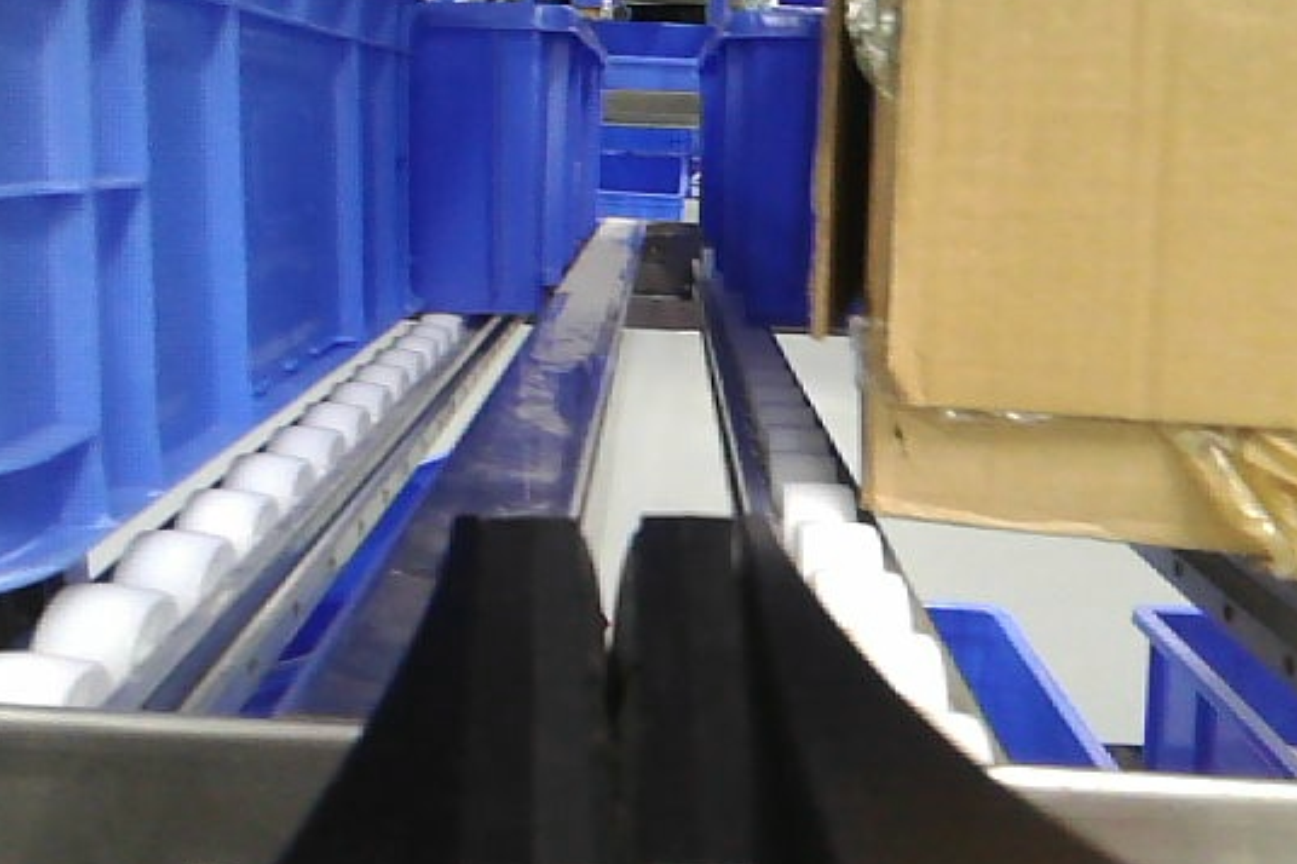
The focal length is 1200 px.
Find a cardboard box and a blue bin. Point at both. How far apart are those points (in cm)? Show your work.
Cardboard box: pixel (1116, 134), depth ~ 30.5 cm
Blue bin: pixel (506, 98), depth ~ 62.5 cm
Gap in the image plane ~ 18.9 cm
Depth gap = 62.5 - 30.5 = 32.0 cm
Total distance = sqrt(gap in the image plane**2 + depth gap**2) = sqrt(18.9**2 + 32.0**2) = 37.2 cm
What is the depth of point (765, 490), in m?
0.396
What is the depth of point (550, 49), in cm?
63.4
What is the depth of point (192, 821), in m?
0.203
